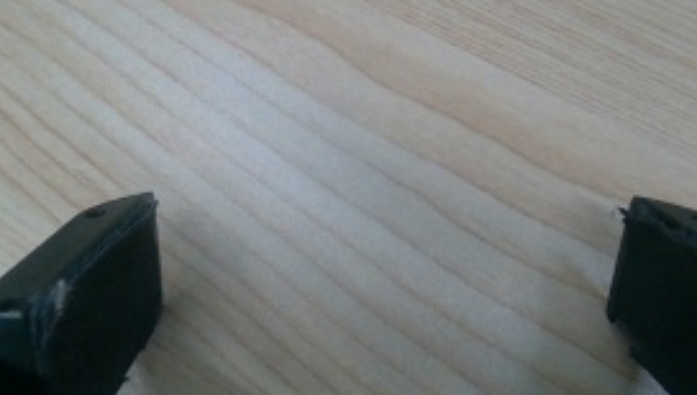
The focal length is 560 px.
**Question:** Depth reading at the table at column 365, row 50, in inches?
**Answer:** 5.3 in

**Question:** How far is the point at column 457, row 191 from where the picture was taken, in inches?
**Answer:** 4.7 in

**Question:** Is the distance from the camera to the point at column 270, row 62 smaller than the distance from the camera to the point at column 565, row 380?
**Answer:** Nope

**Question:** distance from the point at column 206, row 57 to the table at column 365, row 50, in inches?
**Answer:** 1.5 in

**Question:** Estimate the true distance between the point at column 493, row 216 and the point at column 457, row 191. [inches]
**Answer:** 0.4 in

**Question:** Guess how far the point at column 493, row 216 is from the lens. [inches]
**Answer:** 4.6 in

